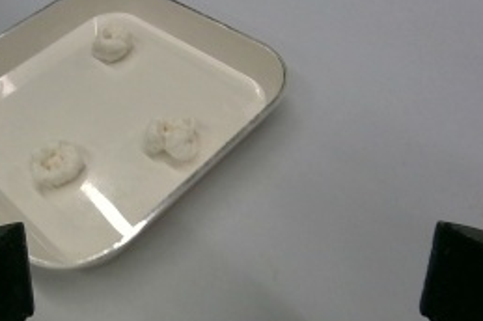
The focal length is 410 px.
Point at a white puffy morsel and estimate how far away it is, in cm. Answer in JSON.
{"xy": [55, 163], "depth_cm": 18.4}
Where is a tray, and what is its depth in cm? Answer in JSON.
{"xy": [30, 94], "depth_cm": 22.1}
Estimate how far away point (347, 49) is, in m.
0.22
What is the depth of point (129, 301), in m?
0.16
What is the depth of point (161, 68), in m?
0.22
